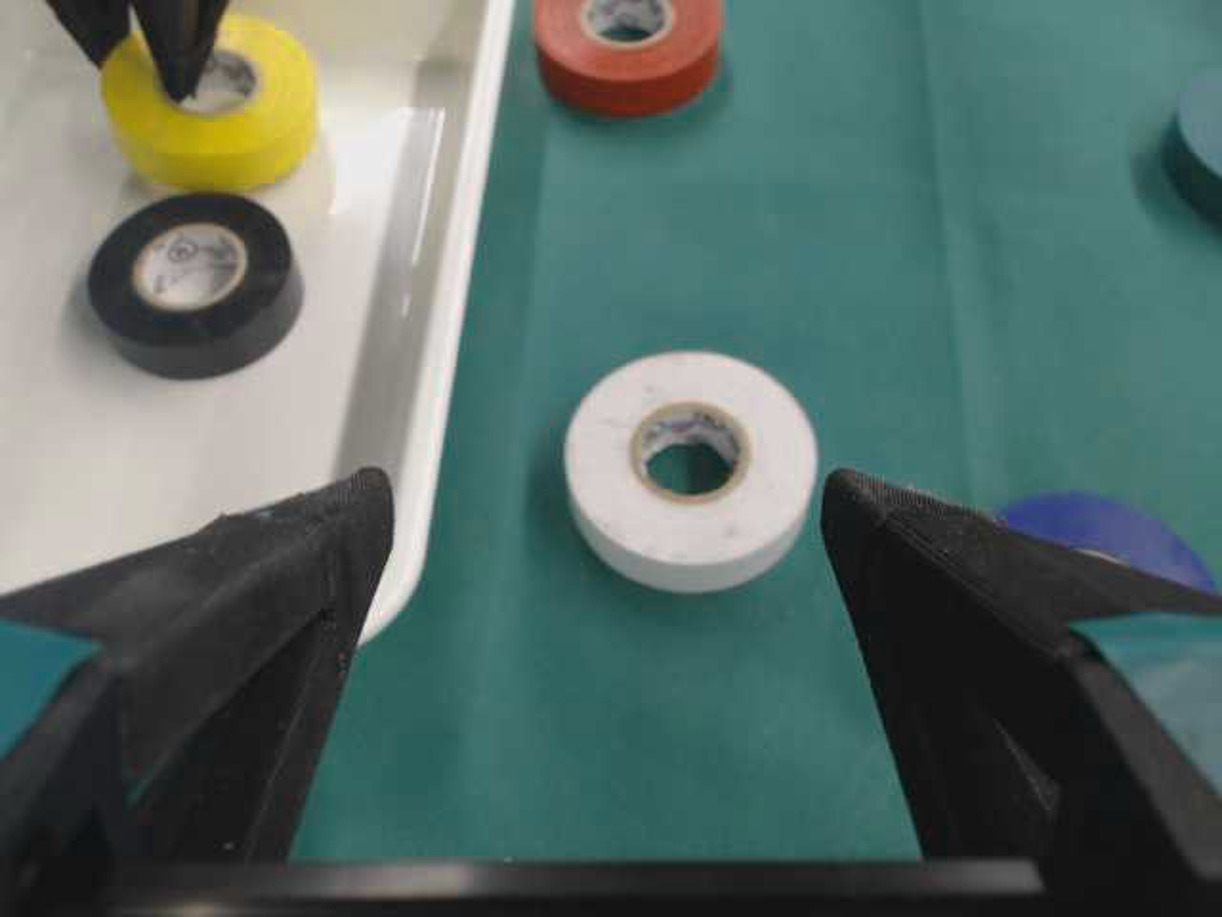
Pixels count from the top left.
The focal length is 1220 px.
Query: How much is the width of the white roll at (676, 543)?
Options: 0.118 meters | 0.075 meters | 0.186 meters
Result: 0.075 meters
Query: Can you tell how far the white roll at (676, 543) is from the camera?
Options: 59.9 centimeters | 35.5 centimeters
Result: 35.5 centimeters
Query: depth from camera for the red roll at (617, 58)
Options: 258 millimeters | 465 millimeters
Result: 465 millimeters
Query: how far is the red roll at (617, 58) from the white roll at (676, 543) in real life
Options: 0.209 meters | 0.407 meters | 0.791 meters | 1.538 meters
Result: 0.209 meters
